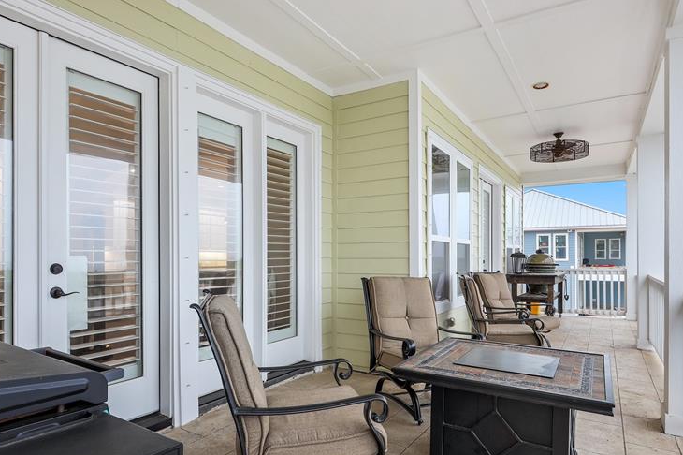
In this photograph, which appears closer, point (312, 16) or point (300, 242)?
point (312, 16)

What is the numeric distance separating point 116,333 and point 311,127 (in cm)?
256

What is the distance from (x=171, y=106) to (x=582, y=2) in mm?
2928

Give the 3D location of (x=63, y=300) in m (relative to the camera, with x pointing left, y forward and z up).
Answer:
(1.58, 2.44, -0.42)

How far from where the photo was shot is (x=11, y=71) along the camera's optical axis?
7.60 ft

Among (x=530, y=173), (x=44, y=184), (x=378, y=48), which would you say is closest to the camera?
(x=44, y=184)

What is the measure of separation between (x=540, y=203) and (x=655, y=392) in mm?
13034

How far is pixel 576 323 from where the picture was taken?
7.17 meters

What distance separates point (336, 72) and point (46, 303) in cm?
312

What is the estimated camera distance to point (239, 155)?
12.2 feet

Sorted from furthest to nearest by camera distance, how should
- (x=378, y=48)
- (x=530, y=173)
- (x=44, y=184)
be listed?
(x=530, y=173) > (x=378, y=48) > (x=44, y=184)

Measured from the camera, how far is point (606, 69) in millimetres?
4161

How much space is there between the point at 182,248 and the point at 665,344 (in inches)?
134

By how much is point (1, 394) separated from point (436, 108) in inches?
176

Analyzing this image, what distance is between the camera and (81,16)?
8.30ft

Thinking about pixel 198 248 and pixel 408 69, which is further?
pixel 408 69

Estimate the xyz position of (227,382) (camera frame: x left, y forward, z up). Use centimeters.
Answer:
(47, 173, -64)

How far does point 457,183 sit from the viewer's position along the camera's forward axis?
535cm

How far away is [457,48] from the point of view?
378 cm

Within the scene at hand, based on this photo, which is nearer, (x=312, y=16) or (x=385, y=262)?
(x=312, y=16)

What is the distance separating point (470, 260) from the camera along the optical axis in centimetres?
584

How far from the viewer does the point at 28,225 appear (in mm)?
2305

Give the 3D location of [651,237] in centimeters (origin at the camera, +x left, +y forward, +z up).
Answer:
(-391, 538, -14)
